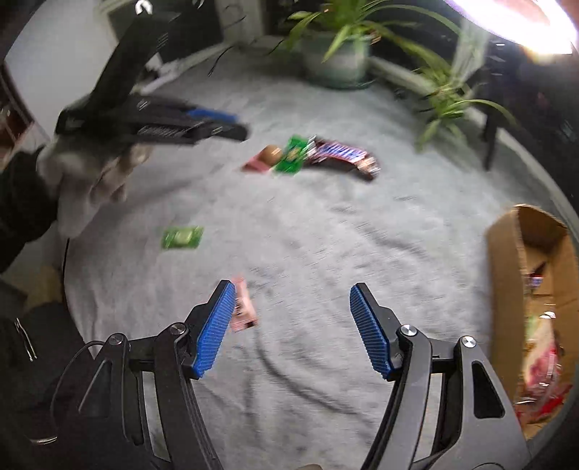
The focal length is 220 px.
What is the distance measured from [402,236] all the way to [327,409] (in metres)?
0.180

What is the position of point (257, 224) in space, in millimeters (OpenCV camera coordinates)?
(-34, -4, 231)

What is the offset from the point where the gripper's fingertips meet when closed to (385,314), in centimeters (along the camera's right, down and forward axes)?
(4.0, 0.1, -4.4)

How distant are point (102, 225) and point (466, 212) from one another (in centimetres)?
51.3

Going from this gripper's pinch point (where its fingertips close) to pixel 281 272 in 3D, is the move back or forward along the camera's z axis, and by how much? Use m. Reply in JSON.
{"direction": "forward", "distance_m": 0.075}

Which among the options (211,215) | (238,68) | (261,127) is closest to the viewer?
(211,215)

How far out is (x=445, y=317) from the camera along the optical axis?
164mm

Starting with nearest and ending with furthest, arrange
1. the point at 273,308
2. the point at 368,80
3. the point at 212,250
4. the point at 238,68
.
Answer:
the point at 273,308, the point at 212,250, the point at 368,80, the point at 238,68

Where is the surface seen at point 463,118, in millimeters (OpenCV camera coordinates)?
(351, -222, 307)

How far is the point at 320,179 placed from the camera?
25.2 centimetres

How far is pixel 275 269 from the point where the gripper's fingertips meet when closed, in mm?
77

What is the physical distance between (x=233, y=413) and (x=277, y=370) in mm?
61

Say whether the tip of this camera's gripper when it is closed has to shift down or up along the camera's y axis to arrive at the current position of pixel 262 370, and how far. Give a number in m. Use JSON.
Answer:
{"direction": "down", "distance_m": 0.085}

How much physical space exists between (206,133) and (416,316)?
24.5 cm

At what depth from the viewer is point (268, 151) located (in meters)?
0.261

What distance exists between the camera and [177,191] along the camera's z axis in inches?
10.45

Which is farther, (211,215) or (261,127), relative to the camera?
(261,127)

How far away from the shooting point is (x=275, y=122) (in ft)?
1.034

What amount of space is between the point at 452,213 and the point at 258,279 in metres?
0.233

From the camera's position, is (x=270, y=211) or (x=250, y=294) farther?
(x=270, y=211)

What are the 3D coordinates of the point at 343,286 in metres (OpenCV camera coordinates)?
(0.047, 0.052, 0.192)

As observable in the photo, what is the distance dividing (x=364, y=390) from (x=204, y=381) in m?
0.142

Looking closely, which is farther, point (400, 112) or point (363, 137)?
point (400, 112)

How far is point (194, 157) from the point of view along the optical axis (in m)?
0.296

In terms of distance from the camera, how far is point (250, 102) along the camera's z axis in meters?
0.355

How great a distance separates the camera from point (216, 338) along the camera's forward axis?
0.084m

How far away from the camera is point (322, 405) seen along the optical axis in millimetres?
142
